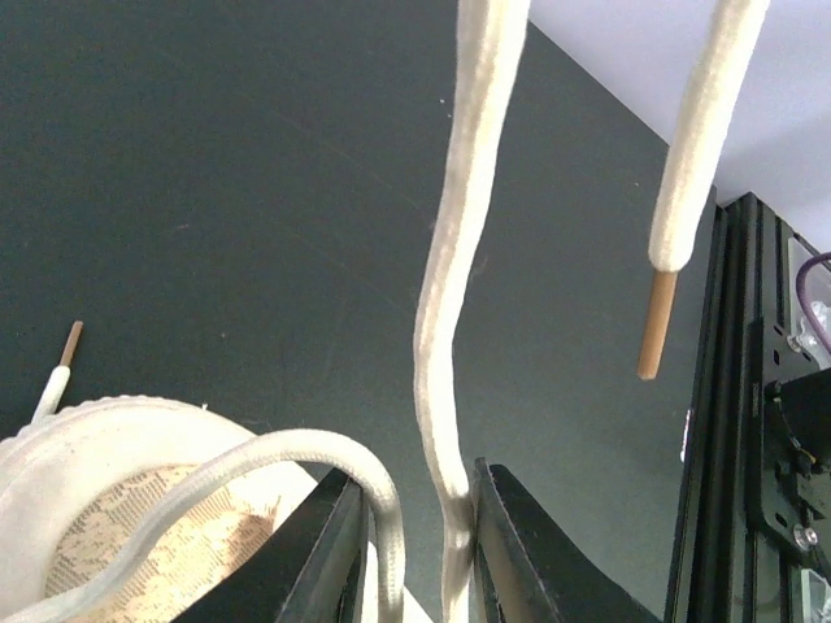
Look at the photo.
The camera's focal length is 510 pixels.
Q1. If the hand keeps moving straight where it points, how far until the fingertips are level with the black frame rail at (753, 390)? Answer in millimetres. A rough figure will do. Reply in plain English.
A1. Approx. 246 mm.

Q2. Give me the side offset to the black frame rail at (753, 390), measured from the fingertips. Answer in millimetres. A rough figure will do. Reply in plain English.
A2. Around 246 mm to the right.

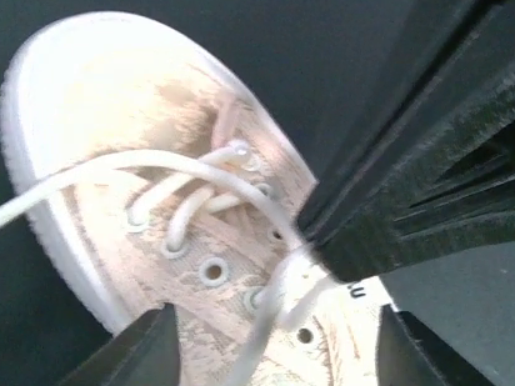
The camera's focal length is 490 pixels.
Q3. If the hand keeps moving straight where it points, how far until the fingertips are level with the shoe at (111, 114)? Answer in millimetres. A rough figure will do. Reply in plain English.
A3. Approx. 94 mm.

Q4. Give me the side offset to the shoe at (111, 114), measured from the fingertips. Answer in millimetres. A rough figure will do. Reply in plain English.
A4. Around 60 mm to the left.

